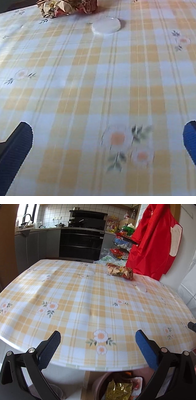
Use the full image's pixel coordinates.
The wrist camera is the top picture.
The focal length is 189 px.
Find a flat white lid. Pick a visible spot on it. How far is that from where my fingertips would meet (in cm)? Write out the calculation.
Where the fingertips would meet: at (110, 123), depth ≈ 12.9 cm
Flat white lid: at (106, 25), depth ≈ 41.7 cm
Ahead = object depth − fingertip depth = 41.7 − 12.9 = 28.8 cm
Right of the fingertips ≈ -0.5 cm
Down from the fingertips ≈ -13.9 cm
Straight-line distance = √(ahead² + right² + down²) = √(28.8² + (-0.5)² + (-13.9)²) = 32.0 cm
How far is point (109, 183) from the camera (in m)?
0.18
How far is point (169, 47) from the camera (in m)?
0.34
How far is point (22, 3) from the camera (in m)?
2.00
